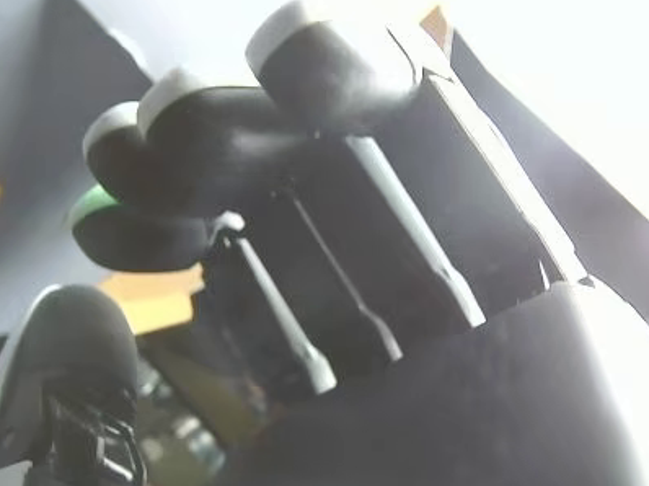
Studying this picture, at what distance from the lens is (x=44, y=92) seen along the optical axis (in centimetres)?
36.8

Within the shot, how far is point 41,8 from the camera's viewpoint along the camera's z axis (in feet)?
1.047

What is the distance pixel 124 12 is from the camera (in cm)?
29.4

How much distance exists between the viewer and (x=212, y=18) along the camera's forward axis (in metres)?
0.283

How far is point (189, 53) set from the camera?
0.933 feet

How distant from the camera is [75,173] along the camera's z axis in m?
0.459

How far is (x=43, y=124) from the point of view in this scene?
1.275ft

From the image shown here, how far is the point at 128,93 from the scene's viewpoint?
0.430 m
